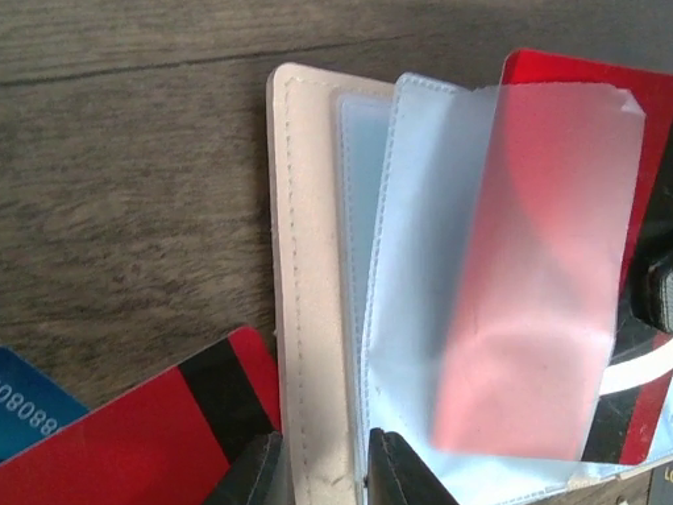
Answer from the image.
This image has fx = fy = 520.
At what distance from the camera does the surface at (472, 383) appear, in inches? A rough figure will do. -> 4 inches
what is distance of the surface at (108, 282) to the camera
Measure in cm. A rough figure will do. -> 9 centimeters
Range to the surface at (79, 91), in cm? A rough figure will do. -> 9 centimeters
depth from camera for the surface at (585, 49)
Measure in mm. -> 175 millimeters
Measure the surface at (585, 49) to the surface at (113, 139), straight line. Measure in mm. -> 154 millimeters
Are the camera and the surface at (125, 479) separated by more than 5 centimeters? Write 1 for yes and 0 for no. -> 1
